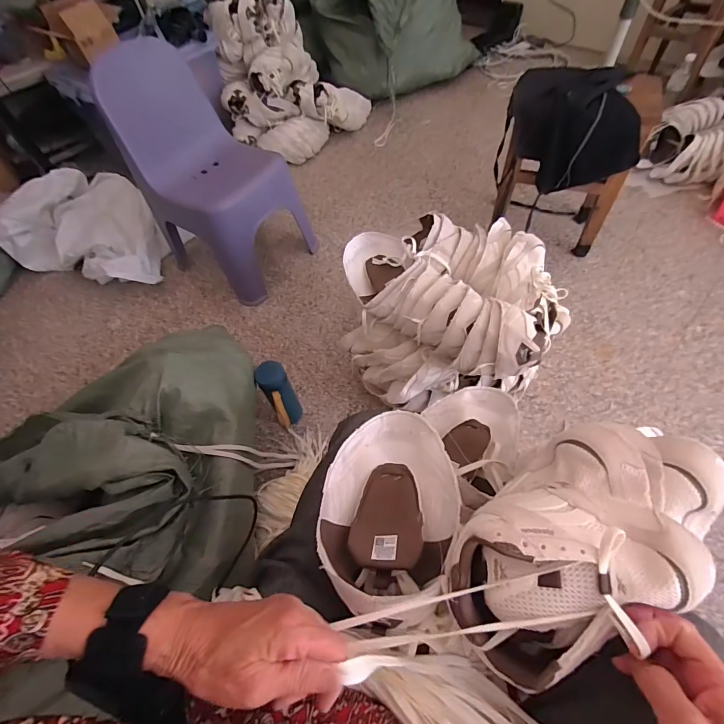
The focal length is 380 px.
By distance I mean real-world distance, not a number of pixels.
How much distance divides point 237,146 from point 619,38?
4.158 ft

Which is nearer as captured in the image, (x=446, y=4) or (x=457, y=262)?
(x=457, y=262)

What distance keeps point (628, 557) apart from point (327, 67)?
6.667 feet

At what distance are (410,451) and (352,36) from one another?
1823 millimetres

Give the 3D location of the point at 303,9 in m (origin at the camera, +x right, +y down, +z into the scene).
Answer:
(-0.235, -1.409, 1.513)

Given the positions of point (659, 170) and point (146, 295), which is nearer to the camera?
point (146, 295)

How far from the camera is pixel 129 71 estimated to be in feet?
2.807

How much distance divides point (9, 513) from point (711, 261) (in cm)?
190.8

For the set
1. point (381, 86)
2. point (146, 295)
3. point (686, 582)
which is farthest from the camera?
point (381, 86)

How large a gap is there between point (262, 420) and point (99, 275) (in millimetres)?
706

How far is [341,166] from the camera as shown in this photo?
152.6 centimetres

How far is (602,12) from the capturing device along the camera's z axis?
182.3 centimetres

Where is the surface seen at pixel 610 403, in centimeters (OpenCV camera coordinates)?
(61.4, 10.3, 93.7)

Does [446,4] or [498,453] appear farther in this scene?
[446,4]

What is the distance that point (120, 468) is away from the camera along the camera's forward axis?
21.93 inches

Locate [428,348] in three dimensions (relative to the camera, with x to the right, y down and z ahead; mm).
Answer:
(135, -27, 767)

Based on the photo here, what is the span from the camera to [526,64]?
6.199 feet

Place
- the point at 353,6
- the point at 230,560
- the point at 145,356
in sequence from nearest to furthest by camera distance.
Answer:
the point at 230,560
the point at 145,356
the point at 353,6

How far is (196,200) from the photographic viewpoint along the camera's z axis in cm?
109.0

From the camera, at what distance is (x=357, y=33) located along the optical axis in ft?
5.039

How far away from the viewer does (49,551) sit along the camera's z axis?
528 millimetres

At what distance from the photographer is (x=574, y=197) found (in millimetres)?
1326

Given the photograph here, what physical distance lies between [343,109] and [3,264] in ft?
4.270
